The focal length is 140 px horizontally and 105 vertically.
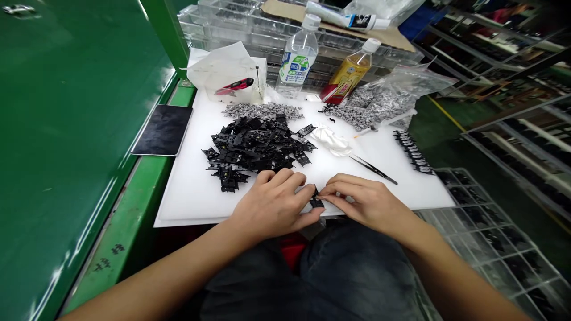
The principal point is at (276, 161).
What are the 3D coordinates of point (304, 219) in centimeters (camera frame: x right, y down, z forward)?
(4.2, 11.7, 21.4)

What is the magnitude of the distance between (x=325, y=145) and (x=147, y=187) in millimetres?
355

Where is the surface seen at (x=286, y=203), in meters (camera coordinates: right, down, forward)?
(0.012, 0.072, 0.186)

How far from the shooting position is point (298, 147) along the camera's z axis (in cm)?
29.3

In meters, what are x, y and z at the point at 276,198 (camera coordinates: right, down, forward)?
(-0.001, 0.067, 0.191)

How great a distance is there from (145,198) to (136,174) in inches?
2.24

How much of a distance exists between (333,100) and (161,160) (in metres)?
0.475

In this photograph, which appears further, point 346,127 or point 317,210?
point 346,127

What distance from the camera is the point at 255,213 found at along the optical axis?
19.4 cm

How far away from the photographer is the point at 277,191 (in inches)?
7.80

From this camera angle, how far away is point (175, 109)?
31.3 cm

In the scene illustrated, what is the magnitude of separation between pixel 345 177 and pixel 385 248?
0.245m

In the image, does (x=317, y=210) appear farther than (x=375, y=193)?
Yes

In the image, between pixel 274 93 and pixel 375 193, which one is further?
pixel 274 93

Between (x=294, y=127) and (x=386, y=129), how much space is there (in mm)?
277

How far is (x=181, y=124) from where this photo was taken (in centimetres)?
29.7

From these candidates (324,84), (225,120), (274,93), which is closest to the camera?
(225,120)

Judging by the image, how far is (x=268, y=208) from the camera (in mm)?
191

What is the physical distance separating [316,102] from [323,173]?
0.931 ft

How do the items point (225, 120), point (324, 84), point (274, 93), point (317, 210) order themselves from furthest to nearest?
1. point (324, 84)
2. point (274, 93)
3. point (225, 120)
4. point (317, 210)

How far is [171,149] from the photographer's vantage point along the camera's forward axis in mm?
266

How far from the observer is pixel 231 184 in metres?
0.231

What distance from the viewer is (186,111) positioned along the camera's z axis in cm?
31.5
